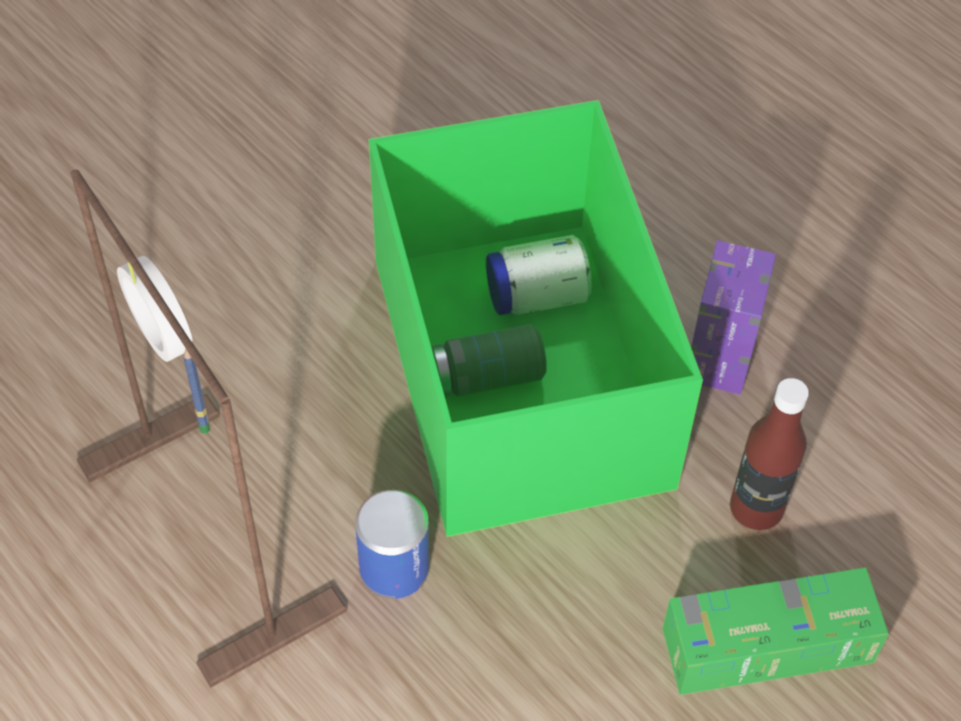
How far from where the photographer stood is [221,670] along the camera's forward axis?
1736mm

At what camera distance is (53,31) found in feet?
7.36

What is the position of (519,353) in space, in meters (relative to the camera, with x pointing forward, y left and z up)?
(1.897, -0.043, 0.008)

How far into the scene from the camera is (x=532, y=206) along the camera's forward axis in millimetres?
2017

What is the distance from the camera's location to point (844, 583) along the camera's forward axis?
5.692 ft

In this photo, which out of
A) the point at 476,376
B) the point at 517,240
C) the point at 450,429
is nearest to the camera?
the point at 450,429

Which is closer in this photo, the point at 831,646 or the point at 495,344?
the point at 831,646

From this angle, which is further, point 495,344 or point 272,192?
point 272,192

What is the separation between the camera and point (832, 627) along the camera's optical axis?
5.602 ft

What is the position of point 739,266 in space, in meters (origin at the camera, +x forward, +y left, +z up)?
(1.855, -0.281, 0.102)

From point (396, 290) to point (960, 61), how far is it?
0.87 m

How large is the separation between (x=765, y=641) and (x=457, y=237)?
62.4cm

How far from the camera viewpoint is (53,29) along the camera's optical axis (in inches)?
88.44

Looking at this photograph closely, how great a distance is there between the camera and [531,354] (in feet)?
6.23

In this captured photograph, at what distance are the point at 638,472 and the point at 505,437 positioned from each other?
0.645 feet

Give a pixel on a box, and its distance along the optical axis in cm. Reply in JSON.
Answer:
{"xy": [773, 630], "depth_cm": 170.5}

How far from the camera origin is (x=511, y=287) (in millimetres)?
1943

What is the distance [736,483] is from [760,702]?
233 mm
